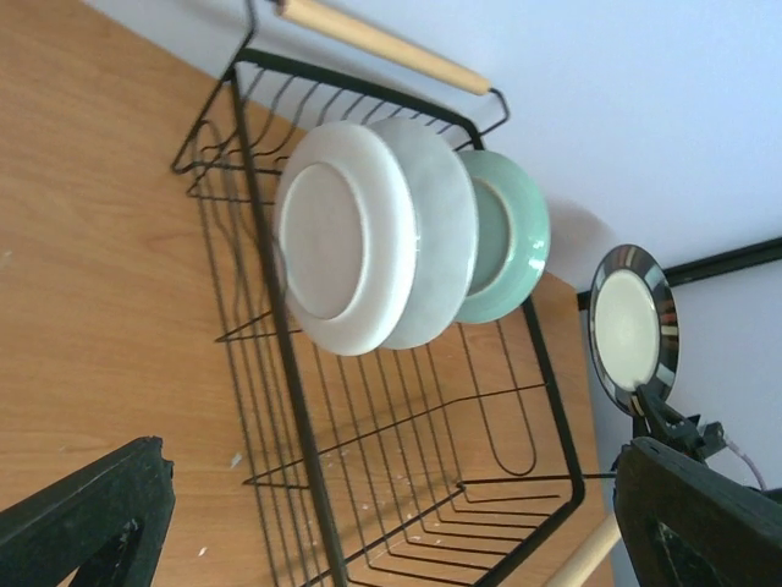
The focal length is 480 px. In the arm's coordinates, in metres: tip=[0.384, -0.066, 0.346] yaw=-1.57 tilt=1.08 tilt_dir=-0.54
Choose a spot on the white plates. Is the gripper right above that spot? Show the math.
White plates: pixel (335, 251)
Spot straight below the gripper: (54, 497)
Offset right in the picture ≈ 0.132 m
Offset up in the picture ≈ 0.186 m
Picture right, in the arm's axes = (cos(yaw), sin(yaw)) = (cos(-1.57), sin(-1.57)) = (0.001, -1.000)
Picture up, in the arm's axes = (-sin(yaw), cos(yaw)) = (1.000, 0.001)
Move = offset right × picture right + offset up × picture up = 0.132 × (0.001, -1.000) + 0.186 × (1.000, 0.001) = (0.186, -0.132) m
Goal = tip + move = (0.384, -0.066) + (0.186, -0.132) = (0.570, -0.198) m
Distance to move = √(0.186² + (-0.132)²) = 0.228 m
Lined up (within 0.02 m)? 0.228 ≥ 0.02, so no
